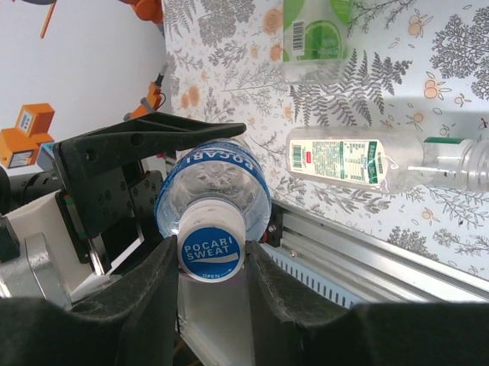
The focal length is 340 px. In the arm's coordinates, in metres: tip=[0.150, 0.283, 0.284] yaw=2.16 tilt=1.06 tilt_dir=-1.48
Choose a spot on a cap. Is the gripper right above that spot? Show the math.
Cap: at (210, 247)
Spot straight below the gripper: (459, 164)
Offset right in the picture ≈ 0.007 m (as if seen from straight overhead; perspective puts the point's pixel left of the landing spot)
Offset up in the picture ≈ 0.006 m (as if seen from straight overhead; perspective puts the point's pixel below the landing spot)
Picture right, in the arm's axes = (cos(yaw), sin(yaw)) = (cos(2.16), sin(2.16)) = (-0.556, 0.831)
Picture up, in the arm's axes = (-sin(yaw), cos(yaw)) = (-0.831, -0.556)
Move = offset right · picture right + offset up · picture up = 0.007 · (-0.556, 0.831) + 0.006 · (-0.831, -0.556) = (-0.009, 0.002) m
Target = tip + move = (0.150, 0.283) + (-0.009, 0.002) = (0.141, 0.285) m
Distance to move = √((-0.009)² + 0.002²) = 0.009 m
Lined up (within 0.02 m)? 0.009 < 0.02, so yes
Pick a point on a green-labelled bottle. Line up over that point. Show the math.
Green-labelled bottle: at (316, 30)
Spot straight below the gripper: (459, 164)
Offset right in the picture ≈ -0.153 m
Offset up in the picture ≈ 0.097 m
Picture right, in the arm's axes = (cos(yaw), sin(yaw)) = (cos(2.16), sin(2.16)) = (-0.556, 0.831)
Picture up, in the arm's axes = (-sin(yaw), cos(yaw)) = (-0.831, -0.556)
Move = offset right · picture right + offset up · picture up = -0.153 · (-0.556, 0.831) + 0.097 · (-0.831, -0.556) = (0.004, -0.181) m
Target = tip + move = (0.150, 0.283) + (0.004, -0.181) = (0.154, 0.102) m
Distance to move = √(0.004² + (-0.181)²) = 0.181 m
Lined up already (within 0.02 m)? 0.181 ≥ 0.02, so no
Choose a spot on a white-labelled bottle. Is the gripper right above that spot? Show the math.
White-labelled bottle: at (344, 160)
Spot straight below the gripper: (459, 164)
Offset right in the picture ≈ -0.091 m
Offset up in the picture ≈ -0.020 m
Picture right, in the arm's axes = (cos(yaw), sin(yaw)) = (cos(2.16), sin(2.16)) = (-0.556, 0.831)
Picture up, in the arm's axes = (-sin(yaw), cos(yaw)) = (-0.831, -0.556)
Move = offset right · picture right + offset up · picture up = -0.091 · (-0.556, 0.831) + (-0.020) · (-0.831, -0.556) = (0.067, -0.065) m
Target = tip + move = (0.150, 0.283) + (0.067, -0.065) = (0.217, 0.218) m
Distance to move = √(0.067² + (-0.065)²) = 0.093 m
Lined up (within 0.02 m)? 0.093 ≥ 0.02, so no
